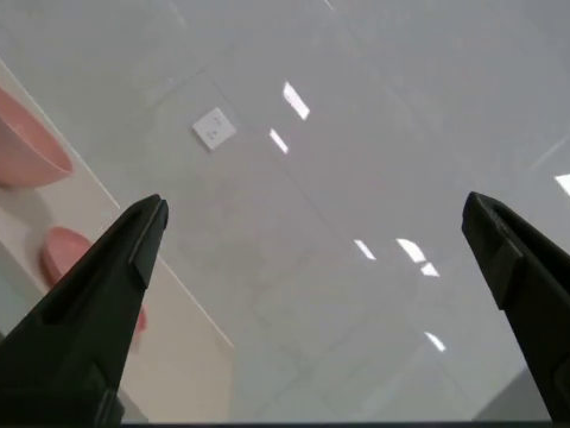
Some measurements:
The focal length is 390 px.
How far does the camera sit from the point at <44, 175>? 47.1 centimetres
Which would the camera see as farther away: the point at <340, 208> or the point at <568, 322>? the point at <340, 208>
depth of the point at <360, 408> 103.4 centimetres
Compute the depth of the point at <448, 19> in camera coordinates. 114.9 centimetres
